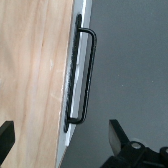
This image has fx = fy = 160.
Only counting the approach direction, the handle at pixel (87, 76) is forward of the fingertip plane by 105mm.
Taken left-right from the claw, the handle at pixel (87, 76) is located 36mm to the right.
